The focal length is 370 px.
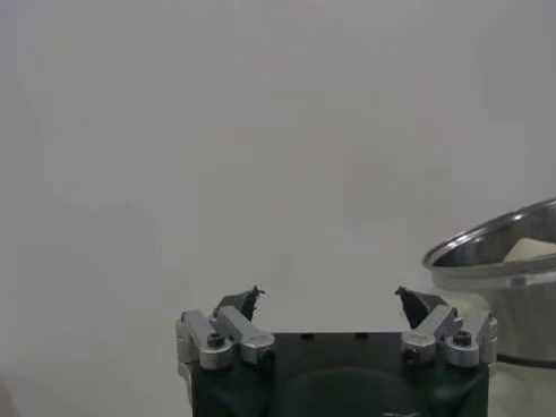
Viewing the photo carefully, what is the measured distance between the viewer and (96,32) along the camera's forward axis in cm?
61.3

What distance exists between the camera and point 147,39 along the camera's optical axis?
60.8cm

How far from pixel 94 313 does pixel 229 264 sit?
0.758 ft

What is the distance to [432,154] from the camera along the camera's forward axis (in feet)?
1.913

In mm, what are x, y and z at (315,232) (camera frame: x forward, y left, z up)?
(593, -61, -39)

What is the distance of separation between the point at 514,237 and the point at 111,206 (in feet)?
1.901

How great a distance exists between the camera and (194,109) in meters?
0.603

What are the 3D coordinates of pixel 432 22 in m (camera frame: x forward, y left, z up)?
(0.577, -0.248, 0.299)

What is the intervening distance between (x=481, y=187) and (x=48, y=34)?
2.412 feet

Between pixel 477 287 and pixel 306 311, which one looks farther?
pixel 306 311

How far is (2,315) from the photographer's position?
632 millimetres

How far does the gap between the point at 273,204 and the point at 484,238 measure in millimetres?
308

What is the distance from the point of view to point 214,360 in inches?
5.56

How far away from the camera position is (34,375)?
2.069 ft

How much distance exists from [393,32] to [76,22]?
506 mm

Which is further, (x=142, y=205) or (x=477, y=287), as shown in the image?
(x=142, y=205)

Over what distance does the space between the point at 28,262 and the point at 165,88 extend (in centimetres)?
35.4

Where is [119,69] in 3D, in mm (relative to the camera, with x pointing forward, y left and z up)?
(611, 250, 220)

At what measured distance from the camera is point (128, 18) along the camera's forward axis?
1.999 feet

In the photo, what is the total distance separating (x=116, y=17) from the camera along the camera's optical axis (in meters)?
0.611

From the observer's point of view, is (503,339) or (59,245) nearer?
(503,339)
